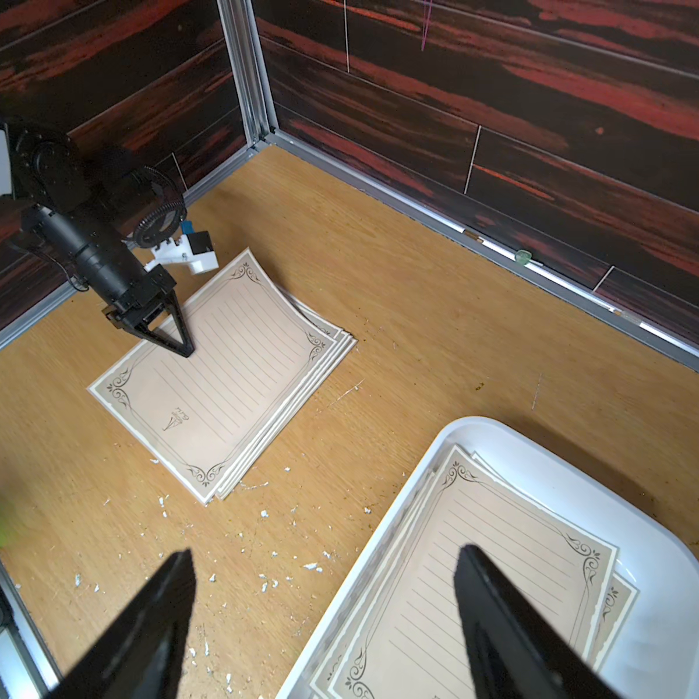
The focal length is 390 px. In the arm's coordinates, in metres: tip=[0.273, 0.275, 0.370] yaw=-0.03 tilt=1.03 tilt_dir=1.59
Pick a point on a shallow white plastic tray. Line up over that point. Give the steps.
Shallow white plastic tray: at (655, 663)
Where the gripper would land: (341, 601)
Error right in the image ≈ 0.260 m
Error up in the image ≈ -0.038 m
Image right, in the arm's axes = (cos(yaw), sin(yaw)) = (cos(-0.03), sin(-0.03)) = (1.000, -0.030)
Image up, in the arm's axes = (-sin(yaw), cos(yaw)) = (0.030, 1.000)
Move = error right × image right + error up × image up = 0.260 × (1.000, -0.030) + (-0.038) × (0.030, 1.000) = (0.259, -0.046) m
Goal = tip + move = (0.273, 0.275) + (0.259, -0.046) = (0.532, 0.229) m
Distance to move = √(0.259² + (-0.046)²) = 0.263 m
Lined up already (within 0.02 m)? 0.263 ≥ 0.02, so no
